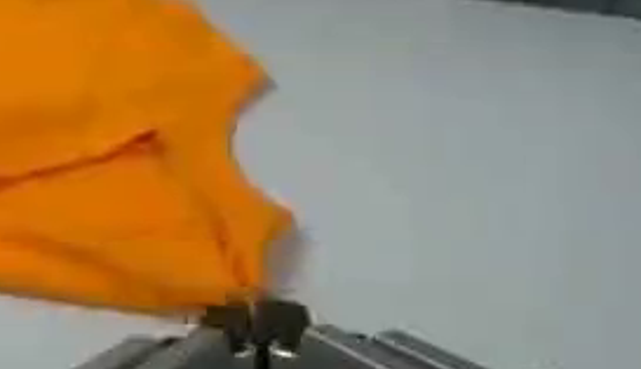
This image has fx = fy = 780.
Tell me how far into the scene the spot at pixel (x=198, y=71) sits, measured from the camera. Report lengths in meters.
around 0.430 meters
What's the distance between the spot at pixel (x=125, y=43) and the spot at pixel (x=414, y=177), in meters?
around 0.197 meters
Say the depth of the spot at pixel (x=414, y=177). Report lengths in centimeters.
around 37.7 centimeters
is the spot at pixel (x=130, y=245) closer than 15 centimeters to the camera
no
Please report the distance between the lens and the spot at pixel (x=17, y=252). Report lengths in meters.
around 0.284 meters
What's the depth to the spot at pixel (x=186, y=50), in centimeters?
around 45.3 centimeters
